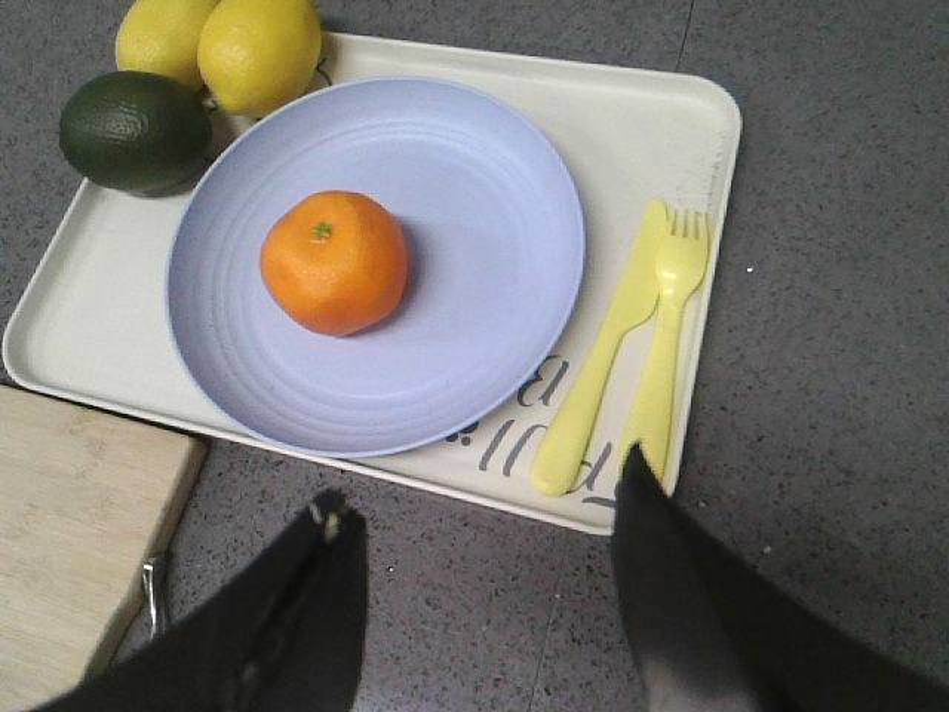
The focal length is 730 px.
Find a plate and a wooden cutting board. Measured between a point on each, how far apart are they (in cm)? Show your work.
Plate: at (476, 184), depth ≈ 41.7 cm
Wooden cutting board: at (94, 482), depth ≈ 37.1 cm
Difference across the image ≈ 25.1 cm
Depth difference = 41.7 − 37.1 = 4.6 cm
Distance = √(difference across the image² + depth difference²) = √(25.1² + 4.6²) = 25.5 cm
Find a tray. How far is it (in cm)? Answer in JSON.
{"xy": [638, 134], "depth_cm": 42.0}
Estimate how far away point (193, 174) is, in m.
0.45
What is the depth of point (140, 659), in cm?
7.0
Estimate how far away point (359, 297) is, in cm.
34.7
